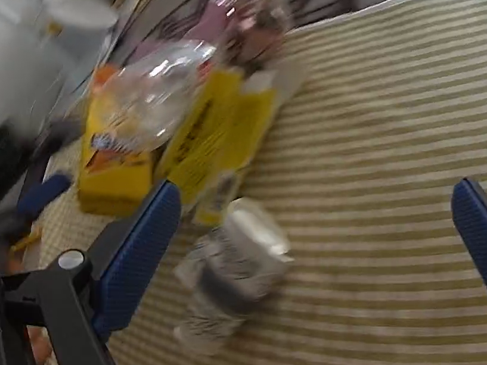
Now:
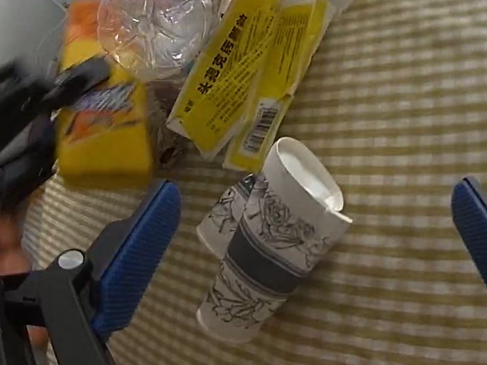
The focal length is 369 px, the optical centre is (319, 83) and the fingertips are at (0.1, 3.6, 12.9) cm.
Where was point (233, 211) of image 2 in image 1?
[203, 254]
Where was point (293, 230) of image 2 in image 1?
[244, 265]
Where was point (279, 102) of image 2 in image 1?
[237, 172]
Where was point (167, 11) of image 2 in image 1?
[151, 100]
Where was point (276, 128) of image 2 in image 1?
[234, 192]
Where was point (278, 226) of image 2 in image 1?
[232, 262]
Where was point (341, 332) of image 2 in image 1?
[288, 347]
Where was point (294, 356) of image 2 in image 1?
out of view
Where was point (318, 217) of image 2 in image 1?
[263, 257]
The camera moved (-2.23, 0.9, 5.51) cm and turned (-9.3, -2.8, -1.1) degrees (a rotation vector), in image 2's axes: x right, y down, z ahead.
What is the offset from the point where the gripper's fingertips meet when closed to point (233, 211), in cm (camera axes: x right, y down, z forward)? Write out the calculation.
Same point in image 1: (203, 254)
Lens distortion: too large to triangulate
Estimated depth: about 17.6 cm
Right of the camera: about -4.4 cm
Down from the camera: about 6.5 cm
From the fingertips = (right, down, depth) - fingertips = (-4.4, 6.5, 17.6) - (0.1, 3.6, 12.9) = (-4.5, 2.9, 4.7) cm
Between the fingers? no
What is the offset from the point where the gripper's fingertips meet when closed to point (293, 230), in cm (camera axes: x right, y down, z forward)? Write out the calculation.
Same point in image 1: (244, 265)
Lens distortion: too large to triangulate
Estimated depth: about 13.6 cm
Right of the camera: about -1.0 cm
Down from the camera: about 5.8 cm
From the fingertips = (right, down, depth) - fingertips = (-1.0, 5.8, 13.6) - (0.1, 3.6, 12.9) = (-1.1, 2.2, 0.7) cm
Between the fingers? no
